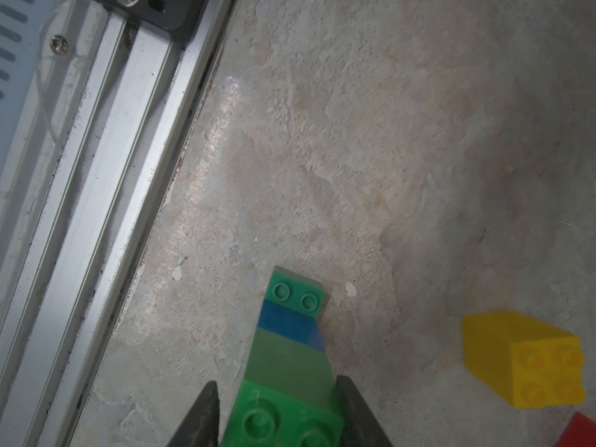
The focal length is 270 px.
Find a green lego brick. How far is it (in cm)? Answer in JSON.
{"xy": [293, 290], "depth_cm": 15.6}
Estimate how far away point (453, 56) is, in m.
0.16
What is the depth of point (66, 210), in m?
0.17
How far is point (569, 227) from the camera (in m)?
0.16
